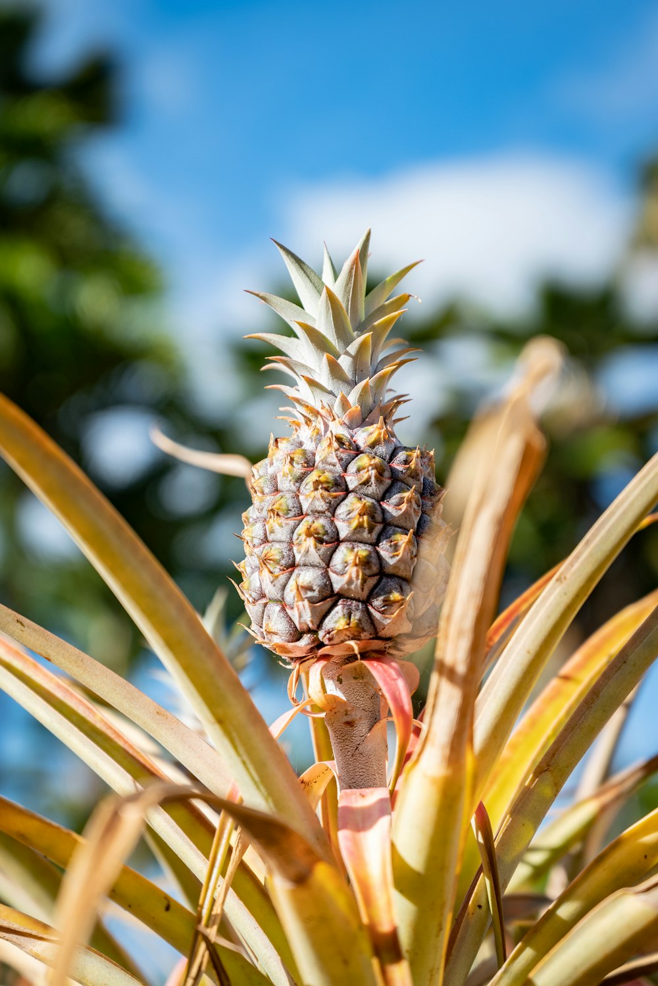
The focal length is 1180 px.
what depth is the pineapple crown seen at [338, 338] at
Around 74.6 centimeters
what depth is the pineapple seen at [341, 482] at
Around 67.8 centimeters
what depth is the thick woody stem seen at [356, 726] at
Around 67.3 centimeters
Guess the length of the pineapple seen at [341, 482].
Around 23.4 centimeters
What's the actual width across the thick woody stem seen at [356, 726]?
Around 3.2 centimeters
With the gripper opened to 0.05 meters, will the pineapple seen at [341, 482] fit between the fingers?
No
